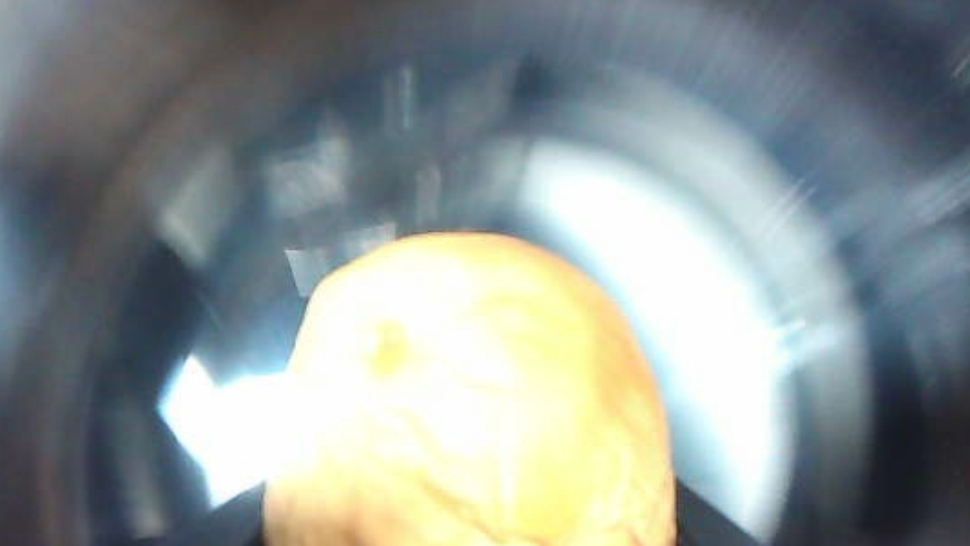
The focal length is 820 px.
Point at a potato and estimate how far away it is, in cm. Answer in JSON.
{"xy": [470, 487], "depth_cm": 7.9}
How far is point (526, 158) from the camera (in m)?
0.170
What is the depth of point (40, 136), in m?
0.133
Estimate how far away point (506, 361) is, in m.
0.084
